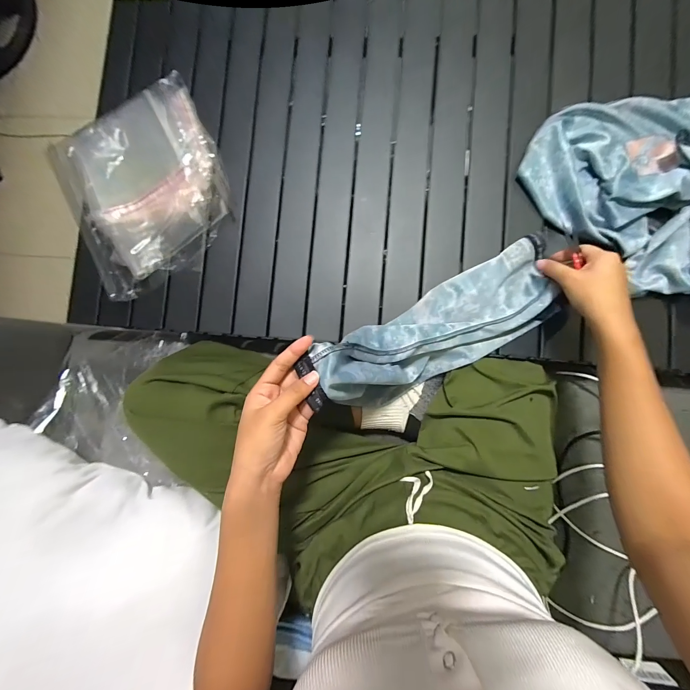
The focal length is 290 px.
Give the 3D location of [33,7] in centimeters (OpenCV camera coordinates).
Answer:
(-114.4, -123.9, 107.1)

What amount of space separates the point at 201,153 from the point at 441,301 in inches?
17.63

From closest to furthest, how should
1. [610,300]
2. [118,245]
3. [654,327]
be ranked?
[610,300], [654,327], [118,245]

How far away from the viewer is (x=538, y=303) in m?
0.40

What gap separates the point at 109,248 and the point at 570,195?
27.75 inches

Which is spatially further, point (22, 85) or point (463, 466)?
point (22, 85)

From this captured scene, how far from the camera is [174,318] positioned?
1.608ft

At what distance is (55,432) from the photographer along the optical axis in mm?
498

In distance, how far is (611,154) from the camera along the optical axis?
1.351ft

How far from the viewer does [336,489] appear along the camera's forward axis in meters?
0.40

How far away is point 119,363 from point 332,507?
435 millimetres

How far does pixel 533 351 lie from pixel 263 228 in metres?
0.46

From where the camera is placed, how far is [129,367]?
1.671 ft

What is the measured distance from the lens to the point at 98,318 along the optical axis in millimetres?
495

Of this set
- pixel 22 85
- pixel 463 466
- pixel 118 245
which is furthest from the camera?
pixel 22 85

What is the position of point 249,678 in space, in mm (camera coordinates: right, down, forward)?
(-84, 292, 256)

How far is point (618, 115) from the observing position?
42.8cm

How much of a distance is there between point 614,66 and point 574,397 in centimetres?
52.0

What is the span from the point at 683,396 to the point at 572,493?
222 millimetres

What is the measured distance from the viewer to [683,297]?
0.41 metres

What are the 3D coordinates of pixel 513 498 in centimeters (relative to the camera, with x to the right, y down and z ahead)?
(22.4, 20.3, 38.7)

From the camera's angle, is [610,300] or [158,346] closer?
[610,300]

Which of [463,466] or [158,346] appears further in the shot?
[158,346]
